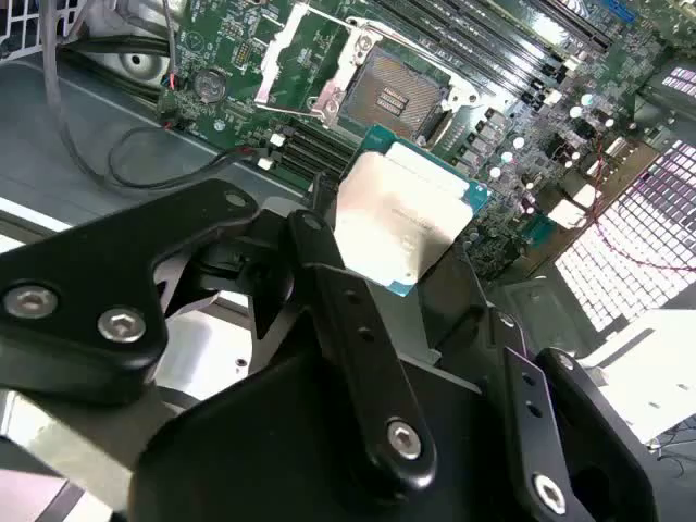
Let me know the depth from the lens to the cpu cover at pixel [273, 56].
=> Its depth is about 23.4 cm.
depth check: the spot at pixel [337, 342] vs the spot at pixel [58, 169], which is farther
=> The spot at pixel [58, 169], by depth.
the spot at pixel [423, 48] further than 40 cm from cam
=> No.
